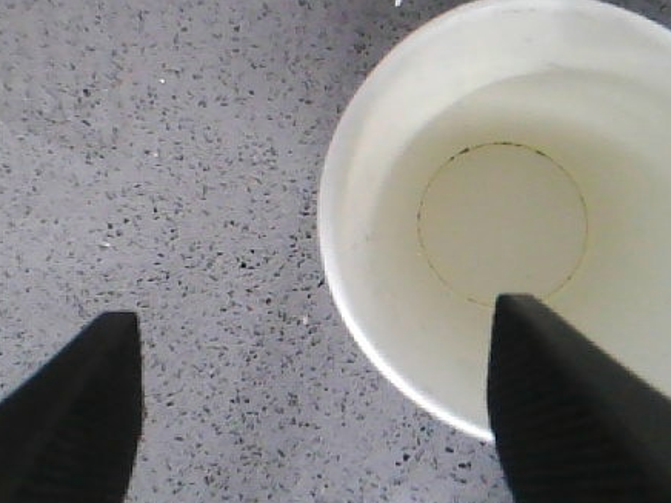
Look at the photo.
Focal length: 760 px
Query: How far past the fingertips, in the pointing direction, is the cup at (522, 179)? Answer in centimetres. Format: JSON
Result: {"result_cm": 14.7}
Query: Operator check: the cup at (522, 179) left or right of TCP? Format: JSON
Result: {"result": "right"}
